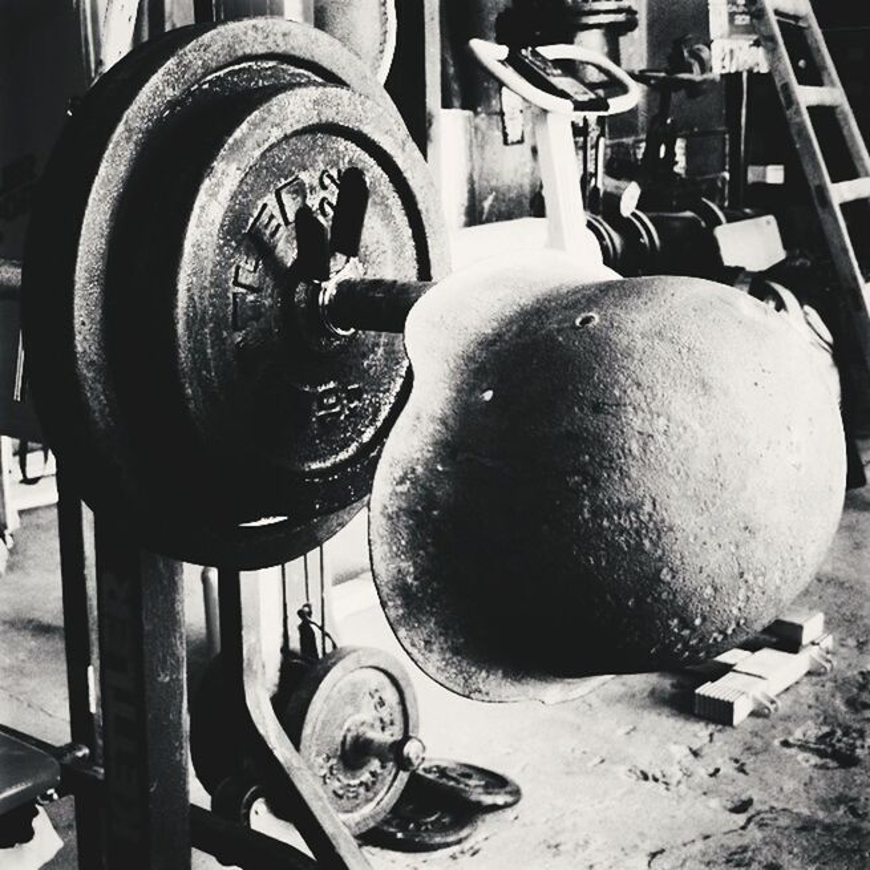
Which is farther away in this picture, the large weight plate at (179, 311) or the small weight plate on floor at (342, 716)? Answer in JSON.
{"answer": "small weight plate on floor"}
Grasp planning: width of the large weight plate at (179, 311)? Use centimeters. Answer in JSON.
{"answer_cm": 38.7}
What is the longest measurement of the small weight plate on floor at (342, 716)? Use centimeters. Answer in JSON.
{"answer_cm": 20.9}
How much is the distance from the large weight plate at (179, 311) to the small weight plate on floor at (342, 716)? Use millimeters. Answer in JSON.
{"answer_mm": 879}
